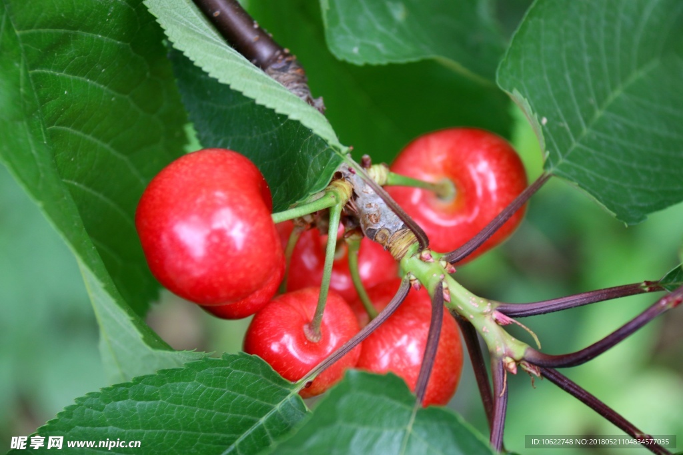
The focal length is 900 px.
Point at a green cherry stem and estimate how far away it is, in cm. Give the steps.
Pixel: (325, 273)
Opposite edges: (312, 341), (341, 202)
Apparent size = √((341 - 312)² + (341 - 202)²) = 142 px
True size ≈ 2.1 cm
Depth = focal length · true size / apparent size = 900 · 2.1 / 142 = 13.3 cm
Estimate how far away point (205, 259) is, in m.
0.12
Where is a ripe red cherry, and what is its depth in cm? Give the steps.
Pixel: (210, 229)
Opposite edges: (181, 157), (254, 311)
Apparent size = √((254 - 181)² + (311 - 157)²) = 170 px
True size ≈ 2.2 cm
Depth = focal length · true size / apparent size = 900 · 2.2 / 170 = 11.6 cm
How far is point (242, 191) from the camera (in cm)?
12.0
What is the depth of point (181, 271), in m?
0.12
